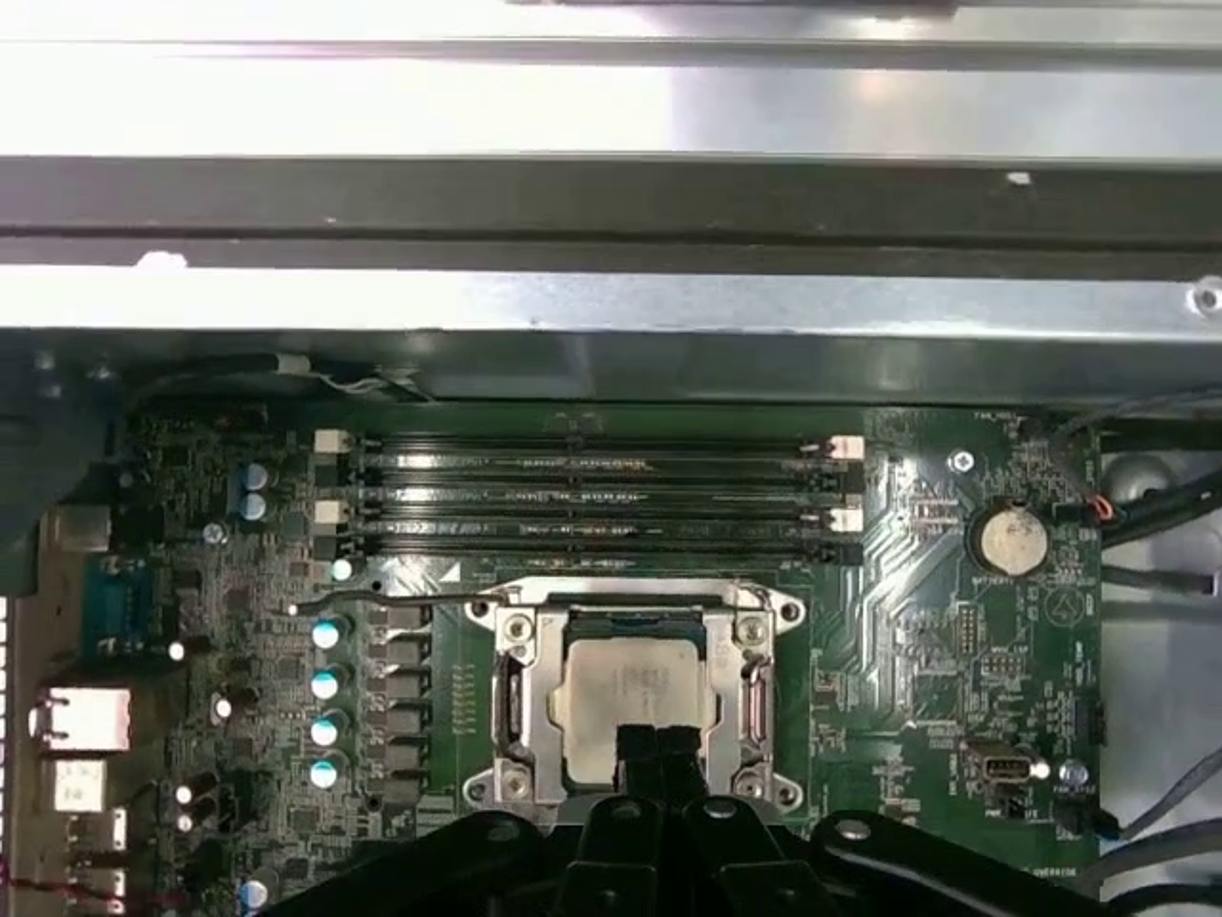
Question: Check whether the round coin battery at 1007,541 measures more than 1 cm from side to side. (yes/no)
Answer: Yes

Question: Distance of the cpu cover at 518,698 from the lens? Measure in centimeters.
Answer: 22.4 cm

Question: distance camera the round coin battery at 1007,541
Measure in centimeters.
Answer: 22.4 cm

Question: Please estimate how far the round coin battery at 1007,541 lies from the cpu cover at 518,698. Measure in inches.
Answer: 6.0 in

